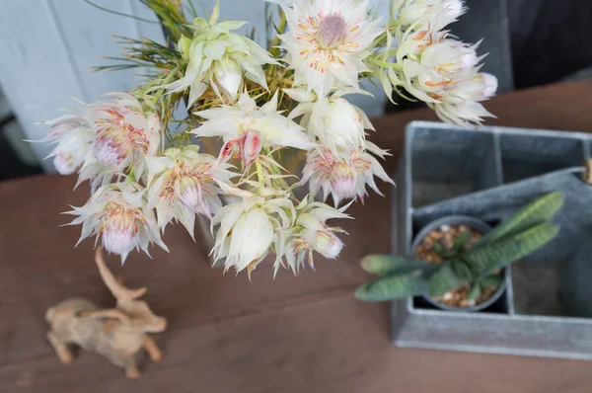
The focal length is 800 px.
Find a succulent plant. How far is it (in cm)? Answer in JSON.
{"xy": [464, 260], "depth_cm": 48.8}
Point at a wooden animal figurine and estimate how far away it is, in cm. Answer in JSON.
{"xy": [107, 325], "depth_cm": 49.7}
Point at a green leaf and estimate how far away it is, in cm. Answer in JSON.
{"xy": [508, 249], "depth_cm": 45.9}
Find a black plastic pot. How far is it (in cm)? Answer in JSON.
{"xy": [471, 225], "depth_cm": 53.9}
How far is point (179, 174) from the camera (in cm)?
38.6
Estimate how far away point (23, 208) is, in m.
0.595
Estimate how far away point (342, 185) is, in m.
0.422
